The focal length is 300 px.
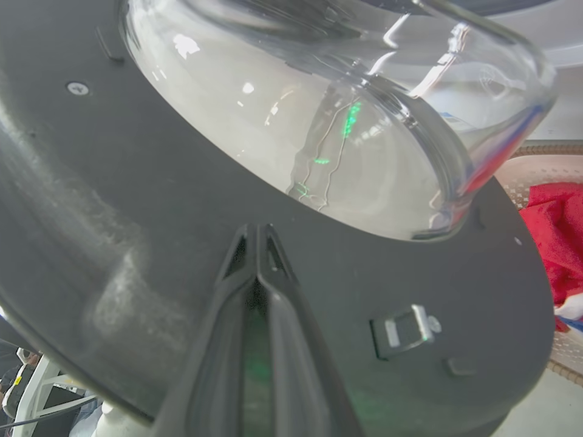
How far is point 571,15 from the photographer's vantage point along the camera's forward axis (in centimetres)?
29.4

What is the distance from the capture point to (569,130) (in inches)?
17.90

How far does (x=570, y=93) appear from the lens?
0.381 metres

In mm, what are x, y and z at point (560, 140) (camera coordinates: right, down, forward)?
(333, -97, 403)

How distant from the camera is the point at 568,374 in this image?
1.438ft

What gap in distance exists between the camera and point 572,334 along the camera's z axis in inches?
15.87

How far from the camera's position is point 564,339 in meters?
0.420

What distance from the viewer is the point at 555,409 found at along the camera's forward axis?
0.437 m

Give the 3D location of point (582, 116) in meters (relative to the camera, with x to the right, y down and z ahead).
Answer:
(0.373, -0.132, 0.416)

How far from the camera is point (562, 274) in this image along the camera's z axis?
393mm

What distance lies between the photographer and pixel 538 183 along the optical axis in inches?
18.23
